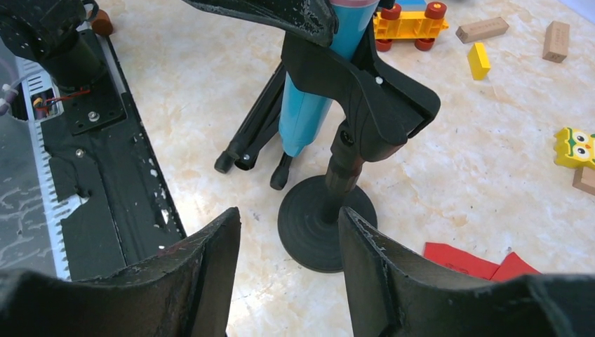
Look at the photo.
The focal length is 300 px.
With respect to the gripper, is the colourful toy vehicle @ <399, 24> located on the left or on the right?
Right
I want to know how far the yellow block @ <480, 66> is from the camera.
42.3 centimetres
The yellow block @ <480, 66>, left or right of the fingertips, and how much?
26.2 centimetres right
